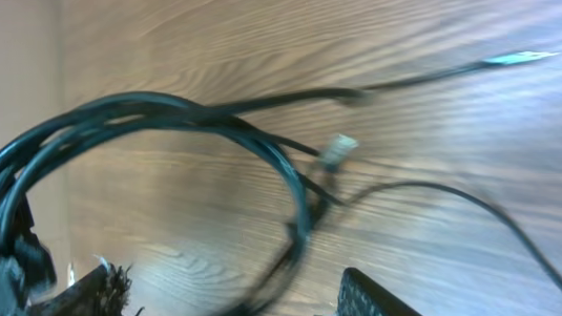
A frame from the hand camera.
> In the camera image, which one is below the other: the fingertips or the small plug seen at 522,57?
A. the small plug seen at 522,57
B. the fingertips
B
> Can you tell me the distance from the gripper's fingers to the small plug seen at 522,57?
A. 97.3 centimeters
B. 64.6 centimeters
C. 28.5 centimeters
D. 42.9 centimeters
C
